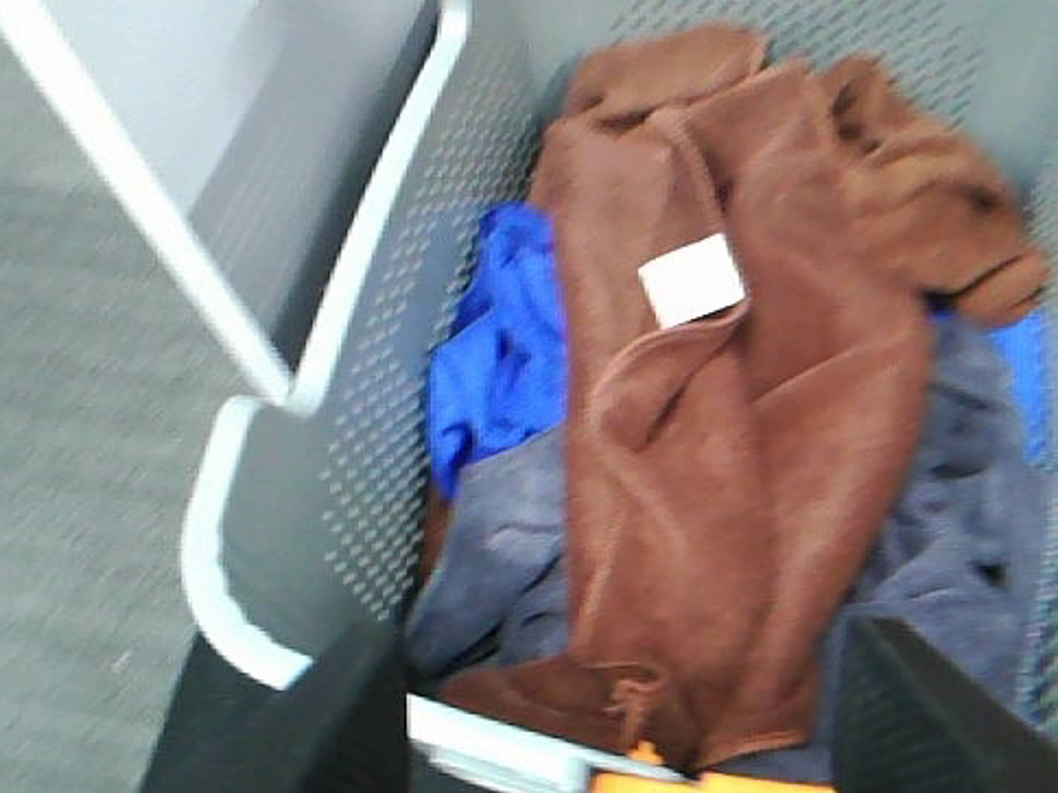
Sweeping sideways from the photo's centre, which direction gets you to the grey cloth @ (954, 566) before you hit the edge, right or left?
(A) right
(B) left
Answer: A
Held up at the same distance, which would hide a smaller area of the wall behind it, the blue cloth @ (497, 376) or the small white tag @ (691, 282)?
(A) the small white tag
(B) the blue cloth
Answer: A
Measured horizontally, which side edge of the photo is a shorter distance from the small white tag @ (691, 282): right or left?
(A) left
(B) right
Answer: B
